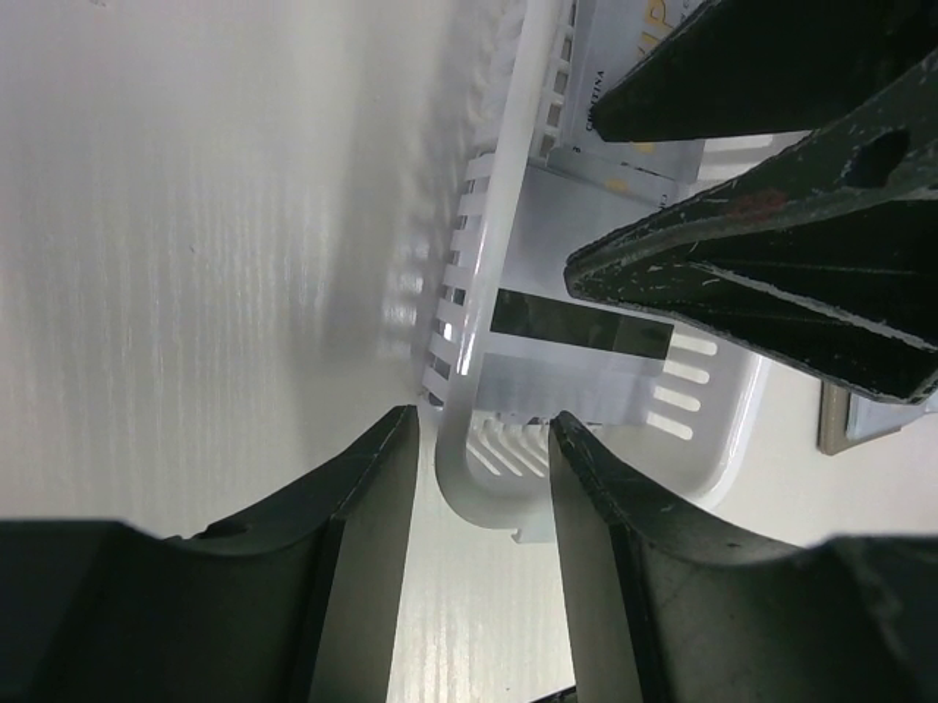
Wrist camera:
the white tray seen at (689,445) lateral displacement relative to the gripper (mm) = 69 to the right
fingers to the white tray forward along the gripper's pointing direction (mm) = 16
